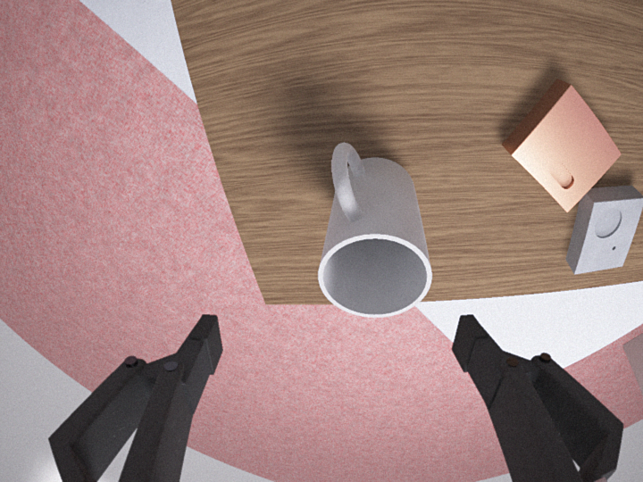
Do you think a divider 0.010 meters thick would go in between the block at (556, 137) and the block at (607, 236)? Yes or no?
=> yes
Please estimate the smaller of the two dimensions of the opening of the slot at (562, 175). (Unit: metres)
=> 0.015 meters
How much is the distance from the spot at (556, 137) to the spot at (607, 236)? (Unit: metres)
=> 0.140 meters
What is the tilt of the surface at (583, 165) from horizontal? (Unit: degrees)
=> 0°
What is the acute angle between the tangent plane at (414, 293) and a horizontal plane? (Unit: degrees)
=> 89°
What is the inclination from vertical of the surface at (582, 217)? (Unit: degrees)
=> 0°
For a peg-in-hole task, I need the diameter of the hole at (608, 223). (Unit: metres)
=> 0.037 meters
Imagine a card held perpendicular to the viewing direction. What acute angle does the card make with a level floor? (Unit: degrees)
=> 38°
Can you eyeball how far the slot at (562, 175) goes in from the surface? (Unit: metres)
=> 0.005 meters
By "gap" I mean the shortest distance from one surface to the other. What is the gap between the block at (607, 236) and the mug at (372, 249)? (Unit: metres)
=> 0.179 meters
